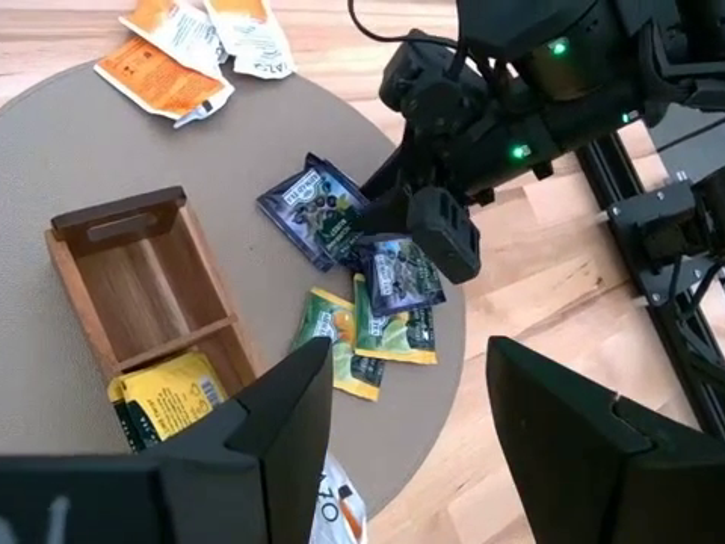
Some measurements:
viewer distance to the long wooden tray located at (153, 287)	31.4 centimetres.
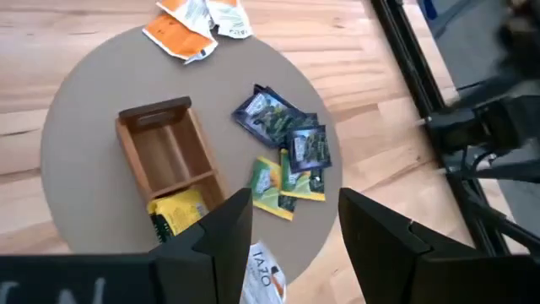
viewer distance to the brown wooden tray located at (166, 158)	31.2 centimetres.
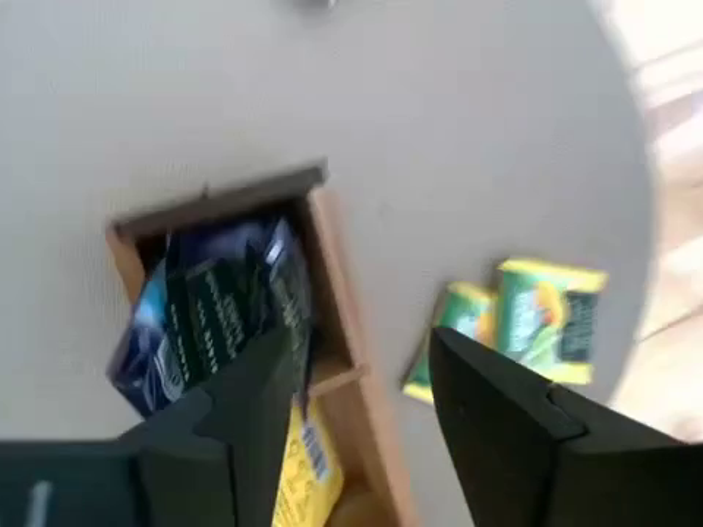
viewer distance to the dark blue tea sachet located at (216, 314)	15.3 centimetres.
